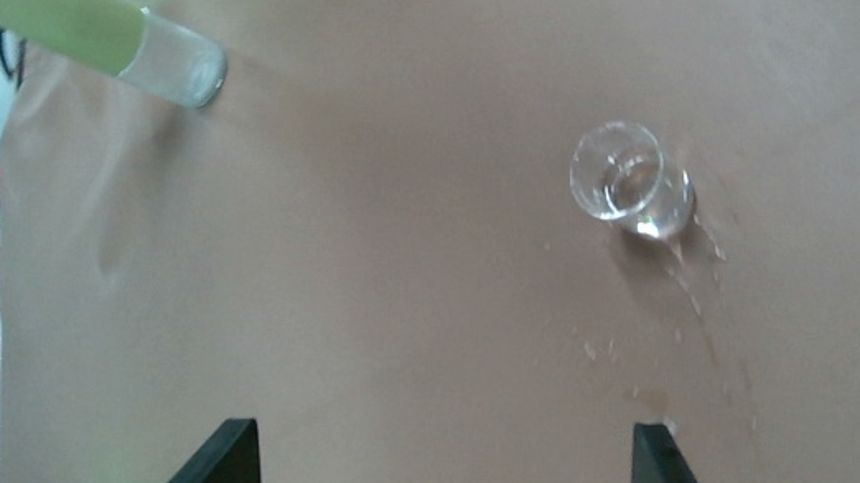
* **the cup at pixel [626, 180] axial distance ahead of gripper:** 8.1 in
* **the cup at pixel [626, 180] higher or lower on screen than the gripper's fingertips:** higher
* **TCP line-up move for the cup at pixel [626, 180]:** 3.5 in right, 2.0 in up
